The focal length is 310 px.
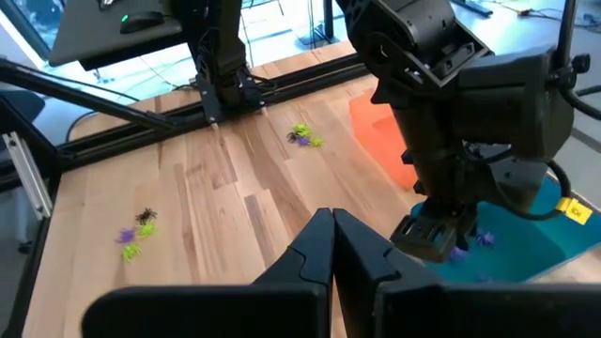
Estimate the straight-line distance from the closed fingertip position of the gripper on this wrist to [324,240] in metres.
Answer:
0.032

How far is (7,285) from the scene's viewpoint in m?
0.437

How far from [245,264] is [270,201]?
109mm

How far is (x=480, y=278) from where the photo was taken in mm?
373

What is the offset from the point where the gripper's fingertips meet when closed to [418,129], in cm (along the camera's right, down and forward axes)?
(8.6, -5.3, 15.4)

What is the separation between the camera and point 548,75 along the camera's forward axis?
0.633 feet

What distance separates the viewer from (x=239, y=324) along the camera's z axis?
0.036 m

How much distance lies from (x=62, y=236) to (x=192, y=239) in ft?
0.743

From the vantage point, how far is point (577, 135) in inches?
66.21

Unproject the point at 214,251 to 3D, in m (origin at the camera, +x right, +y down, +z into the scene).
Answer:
(-0.134, 0.120, 0.441)

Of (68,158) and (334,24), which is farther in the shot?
(334,24)

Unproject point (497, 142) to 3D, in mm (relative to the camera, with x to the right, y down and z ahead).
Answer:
(143, -20, 227)

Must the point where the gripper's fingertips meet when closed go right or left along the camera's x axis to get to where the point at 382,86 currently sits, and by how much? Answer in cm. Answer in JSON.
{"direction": "right", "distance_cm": 5.5}

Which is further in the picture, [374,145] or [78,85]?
[78,85]

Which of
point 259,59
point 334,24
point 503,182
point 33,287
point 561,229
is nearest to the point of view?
point 503,182

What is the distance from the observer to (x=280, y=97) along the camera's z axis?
0.673 metres

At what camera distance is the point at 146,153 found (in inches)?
23.98

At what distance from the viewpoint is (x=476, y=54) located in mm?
246

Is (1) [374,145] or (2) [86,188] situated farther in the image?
(2) [86,188]

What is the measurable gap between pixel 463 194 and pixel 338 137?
31.6cm

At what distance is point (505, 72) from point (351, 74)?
52.5cm

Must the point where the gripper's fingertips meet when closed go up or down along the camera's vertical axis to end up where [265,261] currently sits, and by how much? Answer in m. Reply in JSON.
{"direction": "down", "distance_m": 0.110}

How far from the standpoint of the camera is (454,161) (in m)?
0.270

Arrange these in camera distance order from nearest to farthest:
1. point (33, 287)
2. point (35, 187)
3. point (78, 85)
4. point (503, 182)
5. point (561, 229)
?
1. point (503, 182)
2. point (561, 229)
3. point (33, 287)
4. point (35, 187)
5. point (78, 85)

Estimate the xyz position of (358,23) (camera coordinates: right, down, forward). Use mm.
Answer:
(42, -119, 248)

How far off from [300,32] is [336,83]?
97.65 inches

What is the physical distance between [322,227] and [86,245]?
529mm
